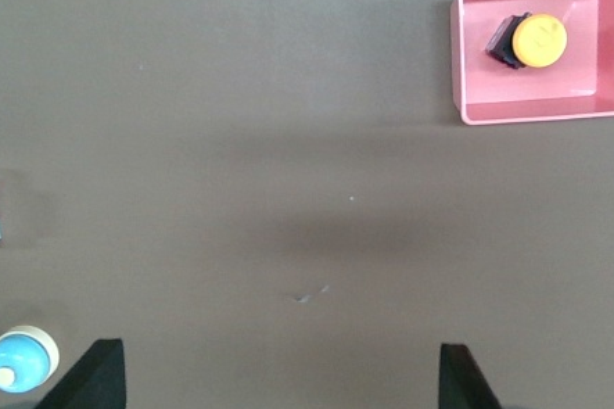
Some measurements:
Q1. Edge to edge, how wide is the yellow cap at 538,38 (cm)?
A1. 4.0

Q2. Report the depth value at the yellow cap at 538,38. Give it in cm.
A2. 40.0

